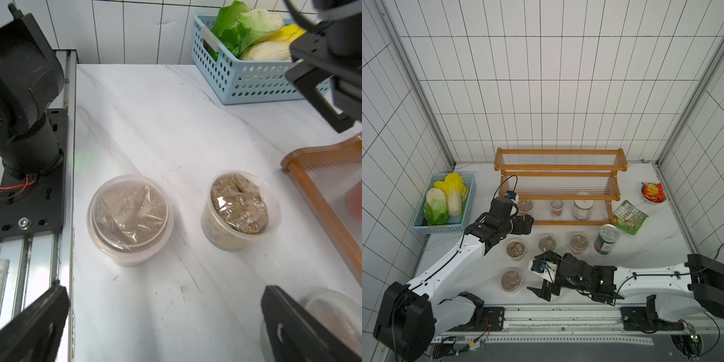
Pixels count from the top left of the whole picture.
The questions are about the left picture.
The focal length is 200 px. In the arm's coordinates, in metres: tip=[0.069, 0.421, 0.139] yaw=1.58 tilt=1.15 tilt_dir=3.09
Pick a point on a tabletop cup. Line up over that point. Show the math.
Tabletop cup: pixel (129, 219)
Where the gripper would land: (149, 327)
Error right in the image ≈ -0.026 m
Error up in the image ≈ 0.070 m
Image right, in the arm's axes = (cos(yaw), sin(yaw)) = (cos(1.58), sin(1.58)) = (-0.009, 1.000)
Image up, in the arm's axes = (-sin(yaw), cos(yaw)) = (-1.000, -0.009)
Move = error right × image right + error up × image up = -0.026 × (-0.009, 1.000) + 0.070 × (-1.000, -0.009) = (-0.070, -0.027) m
New position = tip + move = (0.069, 0.421) + (-0.070, -0.027) = (-0.001, 0.394) m
Length of the move = √((-0.070)² + (-0.027)²) = 0.075 m
Lined up to begin with (within 0.02 m)? 0.075 ≥ 0.02, so no
